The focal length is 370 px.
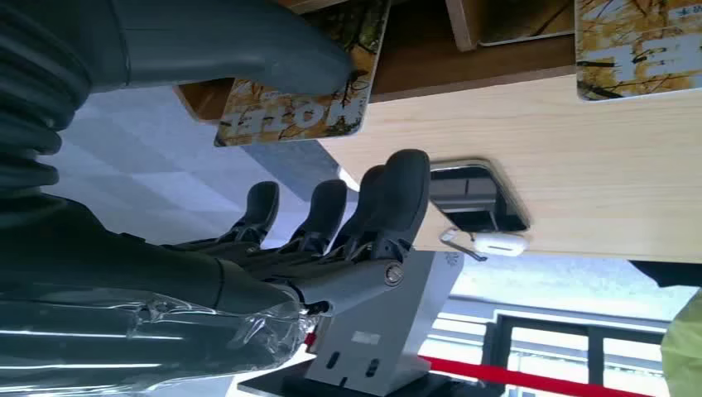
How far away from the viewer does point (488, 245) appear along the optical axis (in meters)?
0.54
